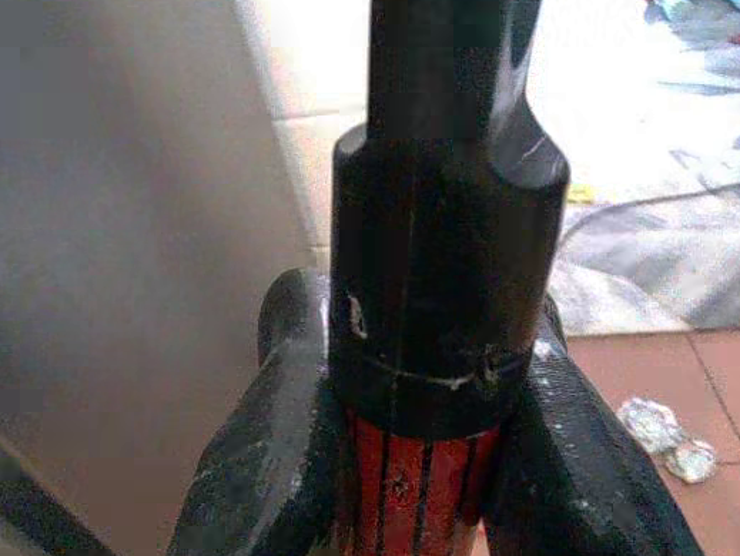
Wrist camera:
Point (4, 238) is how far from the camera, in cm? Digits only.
29.3

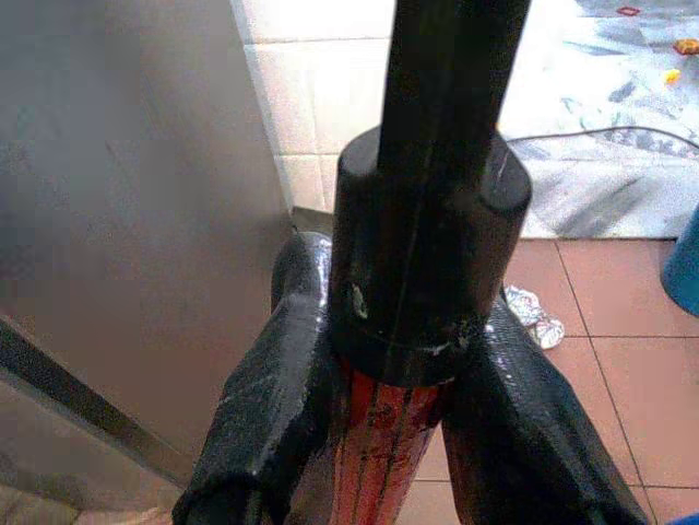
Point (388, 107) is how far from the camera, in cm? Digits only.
5.6

